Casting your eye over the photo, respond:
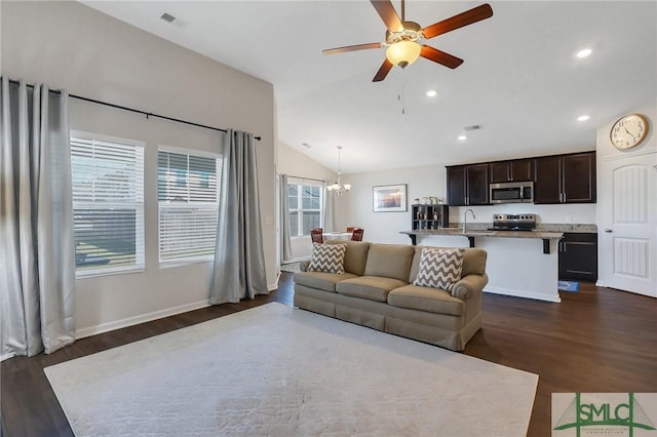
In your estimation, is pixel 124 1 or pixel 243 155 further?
pixel 243 155

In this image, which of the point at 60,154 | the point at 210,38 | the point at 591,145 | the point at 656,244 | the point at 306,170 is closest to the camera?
the point at 60,154

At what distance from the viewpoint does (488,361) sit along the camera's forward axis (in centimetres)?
274

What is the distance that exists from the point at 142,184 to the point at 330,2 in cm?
297

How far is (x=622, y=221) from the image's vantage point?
5.22 meters

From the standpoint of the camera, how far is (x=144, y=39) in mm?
3768

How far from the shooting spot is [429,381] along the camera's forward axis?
2.42 metres

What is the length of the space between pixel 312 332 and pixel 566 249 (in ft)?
17.5

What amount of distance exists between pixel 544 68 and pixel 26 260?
20.6 feet

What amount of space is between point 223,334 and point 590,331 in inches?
154

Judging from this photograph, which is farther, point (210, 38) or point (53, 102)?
point (210, 38)

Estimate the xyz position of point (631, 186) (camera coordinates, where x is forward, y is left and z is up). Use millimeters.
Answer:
(5078, -4864, 518)

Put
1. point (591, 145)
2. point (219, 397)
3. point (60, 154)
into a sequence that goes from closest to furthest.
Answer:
point (219, 397), point (60, 154), point (591, 145)

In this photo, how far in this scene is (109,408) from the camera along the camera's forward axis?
83.0 inches

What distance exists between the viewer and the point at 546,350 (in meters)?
2.95

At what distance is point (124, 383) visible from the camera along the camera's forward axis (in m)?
2.41

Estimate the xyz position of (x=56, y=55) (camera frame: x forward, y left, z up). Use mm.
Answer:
(3174, 2721, 1630)

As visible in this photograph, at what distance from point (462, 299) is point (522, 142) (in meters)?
4.81

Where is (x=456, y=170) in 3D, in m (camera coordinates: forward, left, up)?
(7.50, -3.03, 1.13)

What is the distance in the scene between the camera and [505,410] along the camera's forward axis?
2.05 metres

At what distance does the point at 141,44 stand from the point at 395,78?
3.42m

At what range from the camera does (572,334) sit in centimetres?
331

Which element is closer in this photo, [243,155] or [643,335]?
[643,335]
